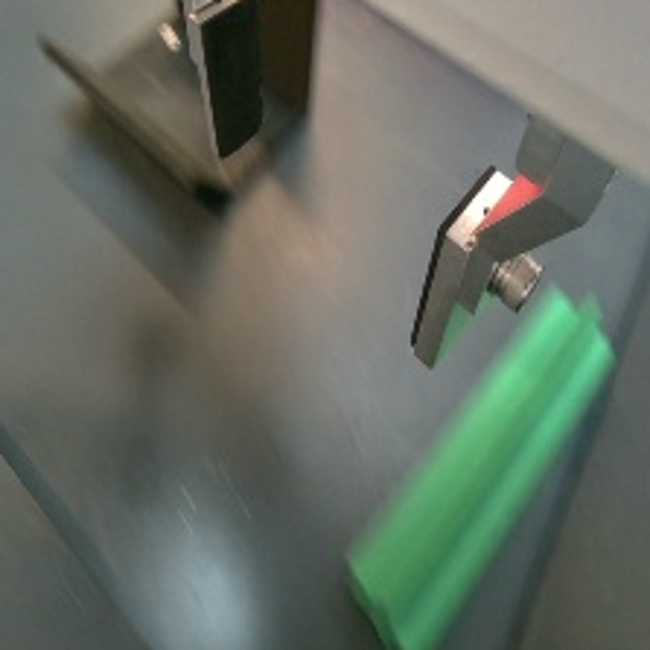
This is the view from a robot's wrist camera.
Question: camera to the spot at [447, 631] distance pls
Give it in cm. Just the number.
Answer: 18.9

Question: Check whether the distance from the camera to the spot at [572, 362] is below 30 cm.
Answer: yes

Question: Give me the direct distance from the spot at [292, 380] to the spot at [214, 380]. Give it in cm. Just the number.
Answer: 3.8

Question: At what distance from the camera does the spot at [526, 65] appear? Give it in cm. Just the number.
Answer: 6.8

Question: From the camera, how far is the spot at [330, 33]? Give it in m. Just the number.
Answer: 0.335

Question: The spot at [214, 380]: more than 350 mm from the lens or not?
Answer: no

